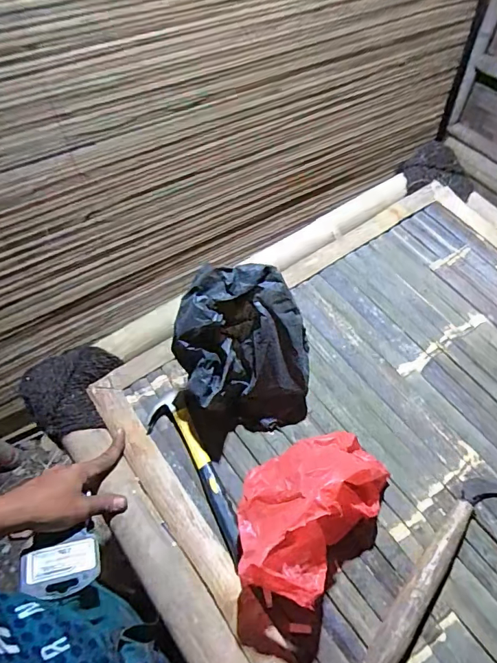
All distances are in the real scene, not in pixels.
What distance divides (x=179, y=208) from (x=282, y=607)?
1.059 metres

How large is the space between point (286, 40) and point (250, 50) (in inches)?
4.59

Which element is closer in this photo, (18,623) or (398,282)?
(18,623)

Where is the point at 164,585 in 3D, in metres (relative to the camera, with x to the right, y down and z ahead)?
(-0.104, 0.320, 0.535)

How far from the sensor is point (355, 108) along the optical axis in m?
1.422

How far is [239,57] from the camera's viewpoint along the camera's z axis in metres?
1.092

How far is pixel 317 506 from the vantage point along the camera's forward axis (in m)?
0.444

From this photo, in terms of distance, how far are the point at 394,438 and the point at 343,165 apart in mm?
1201

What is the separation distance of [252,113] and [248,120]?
2.2cm

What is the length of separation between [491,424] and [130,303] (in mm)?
1102

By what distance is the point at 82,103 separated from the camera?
3.111 feet

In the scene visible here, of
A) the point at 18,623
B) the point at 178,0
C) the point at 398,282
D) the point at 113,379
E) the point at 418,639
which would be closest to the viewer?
the point at 18,623

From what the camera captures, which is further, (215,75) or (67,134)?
(215,75)

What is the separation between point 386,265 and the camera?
806 millimetres

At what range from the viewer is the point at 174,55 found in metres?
0.987

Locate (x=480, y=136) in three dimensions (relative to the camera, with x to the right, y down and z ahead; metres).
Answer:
(0.963, -0.802, 1.734)

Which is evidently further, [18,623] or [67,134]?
[67,134]

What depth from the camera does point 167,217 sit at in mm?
1275

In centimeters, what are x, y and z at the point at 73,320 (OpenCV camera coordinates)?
(-50.5, -2.9, 132.0)

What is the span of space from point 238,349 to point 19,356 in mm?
938

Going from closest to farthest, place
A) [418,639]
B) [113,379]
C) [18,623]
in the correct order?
1. [18,623]
2. [418,639]
3. [113,379]

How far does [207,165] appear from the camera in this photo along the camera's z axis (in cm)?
122.8

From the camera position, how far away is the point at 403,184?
2.929ft
